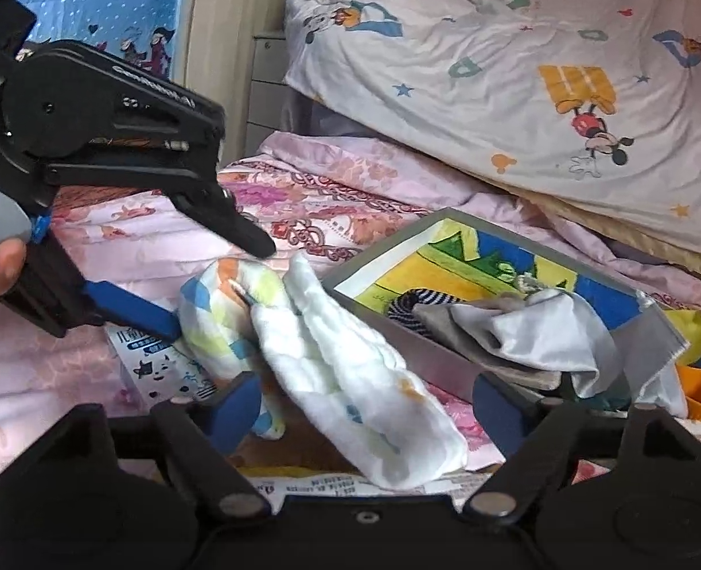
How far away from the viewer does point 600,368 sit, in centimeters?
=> 28.5 centimeters
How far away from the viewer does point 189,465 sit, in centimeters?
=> 6.7 centimeters
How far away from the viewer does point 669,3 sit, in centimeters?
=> 53.7 centimeters
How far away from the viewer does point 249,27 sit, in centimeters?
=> 111.7 centimeters
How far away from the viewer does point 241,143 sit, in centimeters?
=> 119.0 centimeters
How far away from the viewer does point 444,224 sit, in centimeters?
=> 55.3 centimeters
